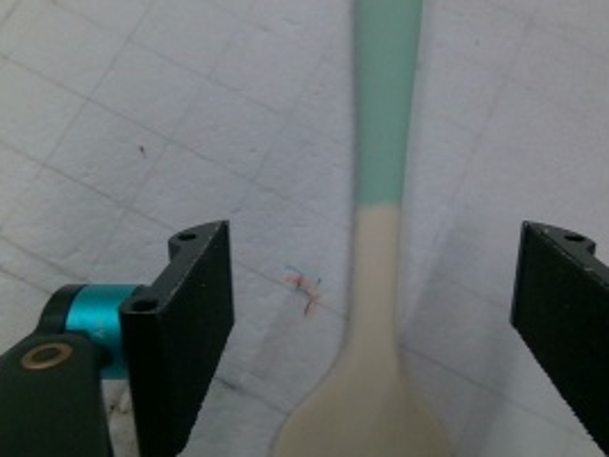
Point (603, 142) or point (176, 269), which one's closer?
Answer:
point (176, 269)
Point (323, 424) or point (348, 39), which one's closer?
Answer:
point (323, 424)
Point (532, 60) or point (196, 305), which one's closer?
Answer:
point (196, 305)
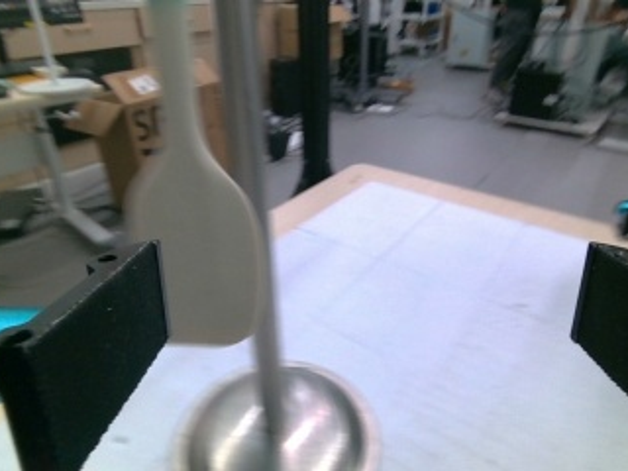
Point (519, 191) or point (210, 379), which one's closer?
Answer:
point (210, 379)
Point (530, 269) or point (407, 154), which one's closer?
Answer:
point (530, 269)
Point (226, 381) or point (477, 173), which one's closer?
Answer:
point (226, 381)
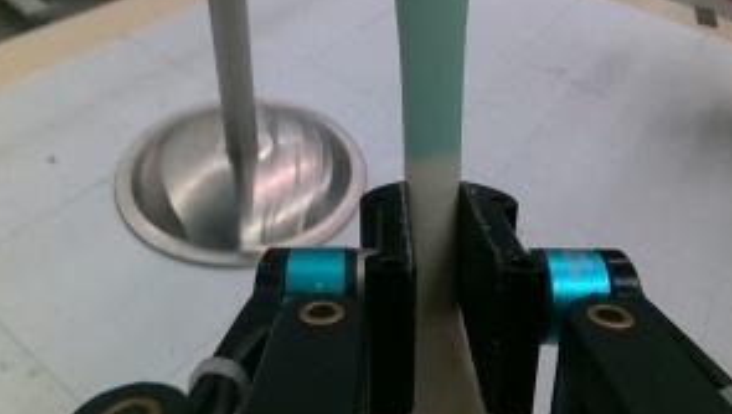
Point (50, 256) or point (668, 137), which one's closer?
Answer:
point (50, 256)
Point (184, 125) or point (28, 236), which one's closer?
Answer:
point (28, 236)
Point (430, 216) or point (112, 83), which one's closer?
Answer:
point (430, 216)
